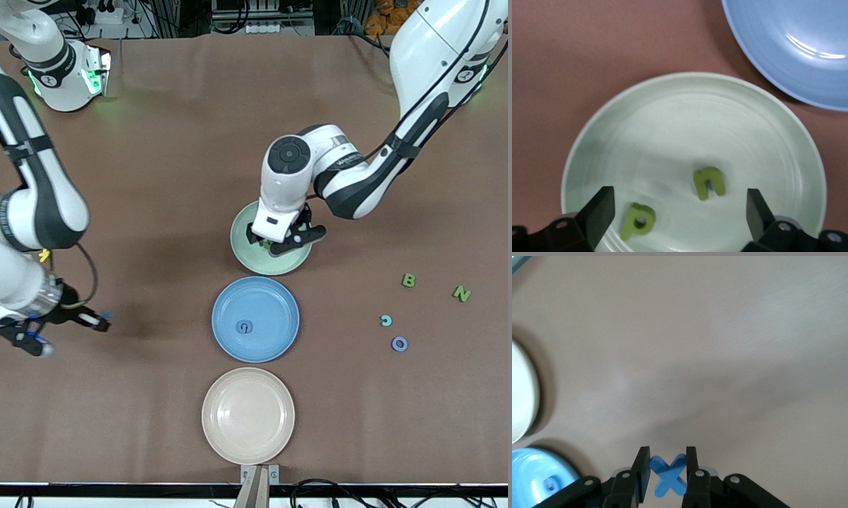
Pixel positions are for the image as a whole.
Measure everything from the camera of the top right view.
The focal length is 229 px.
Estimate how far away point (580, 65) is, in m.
0.18
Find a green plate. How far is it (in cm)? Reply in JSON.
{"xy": [787, 140], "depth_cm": 17.8}
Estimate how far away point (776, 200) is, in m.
0.19
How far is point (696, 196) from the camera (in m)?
0.19
